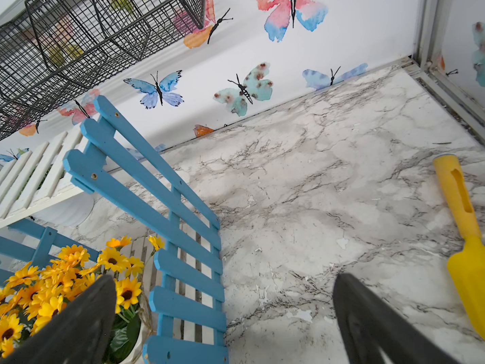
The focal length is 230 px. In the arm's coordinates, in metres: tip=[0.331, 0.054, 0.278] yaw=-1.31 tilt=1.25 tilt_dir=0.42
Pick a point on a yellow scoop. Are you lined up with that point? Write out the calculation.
Yellow scoop: pixel (474, 271)
Going straight down, the gripper lands at: (314, 354)
Gap right in the picture ≈ 0.185 m
Gap up in the picture ≈ 0.060 m
Picture right, in the arm's axes = (cos(yaw), sin(yaw)) = (cos(-1.31), sin(-1.31)) = (0.258, -0.966)
Picture up, in the arm's axes = (-sin(yaw), cos(yaw)) = (0.966, 0.258)
Move = gap right × picture right + gap up × picture up = 0.185 × (0.258, -0.966) + 0.060 × (0.966, 0.258) = (0.106, -0.163) m
Goal = tip + move = (0.331, 0.054) + (0.106, -0.163) = (0.437, -0.109) m
Length of the move = √(0.106² + (-0.163)²) = 0.194 m
Lined up (within 0.02 m)? 0.194 ≥ 0.02, so no
